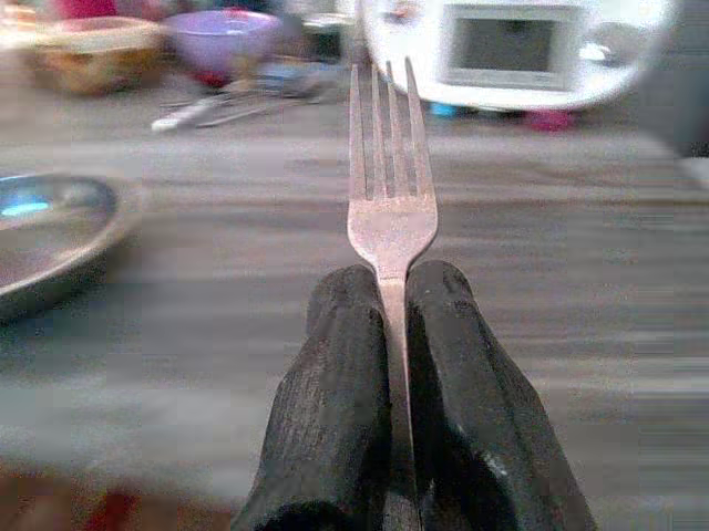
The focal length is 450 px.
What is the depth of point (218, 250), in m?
0.252
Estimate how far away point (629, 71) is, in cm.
39.0
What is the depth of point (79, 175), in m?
0.270
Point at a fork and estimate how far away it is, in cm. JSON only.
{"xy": [392, 227], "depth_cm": 11.2}
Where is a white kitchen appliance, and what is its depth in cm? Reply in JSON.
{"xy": [495, 54], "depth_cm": 42.1}
